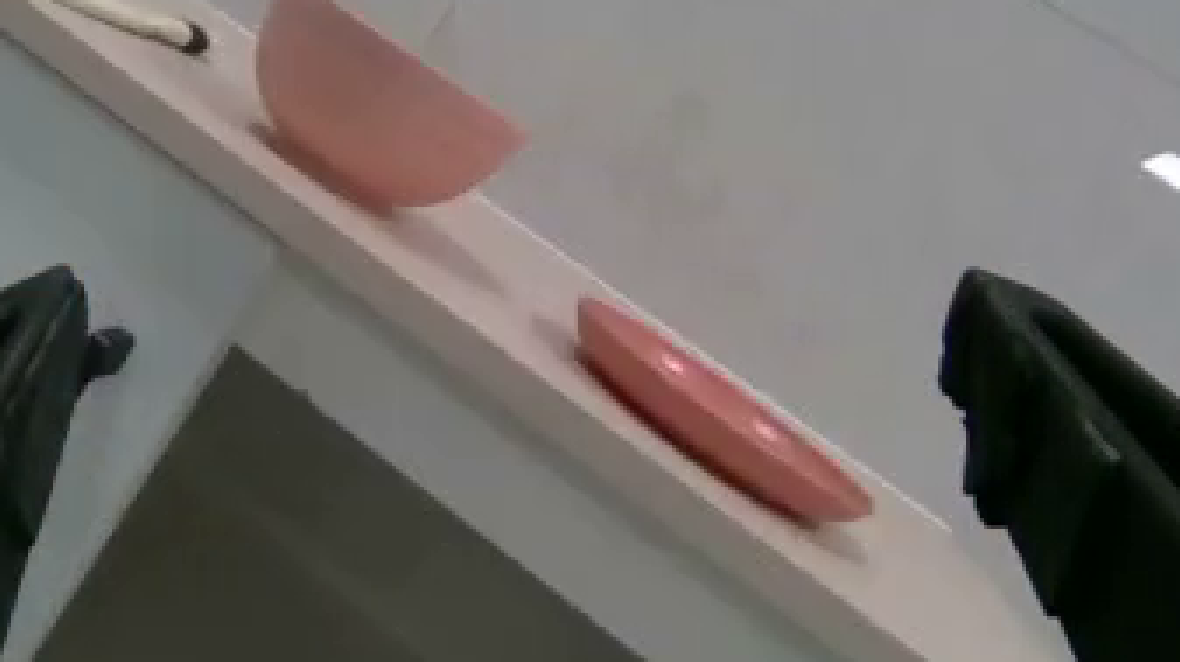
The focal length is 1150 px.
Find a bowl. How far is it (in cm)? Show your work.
Position in the image: (390, 134)
Opposite edges: (256, 42), (470, 187)
Size in the image = √((470 - 256)² + (187 - 42)²) = 258 px
Real size ≈ 12.3 cm
Distance from the camera = focal length × real size / size in the image = 1150 × 12.3 / 258 = 54.8 cm
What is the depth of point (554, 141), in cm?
103.5
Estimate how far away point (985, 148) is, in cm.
93.8
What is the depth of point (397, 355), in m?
0.459
